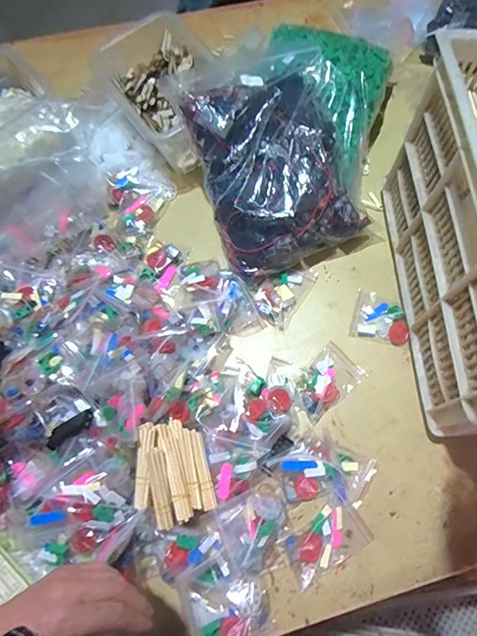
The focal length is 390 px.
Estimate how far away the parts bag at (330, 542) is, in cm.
52.4
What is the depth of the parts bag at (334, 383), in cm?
60.5
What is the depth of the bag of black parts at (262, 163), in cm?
65.0
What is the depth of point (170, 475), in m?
0.499
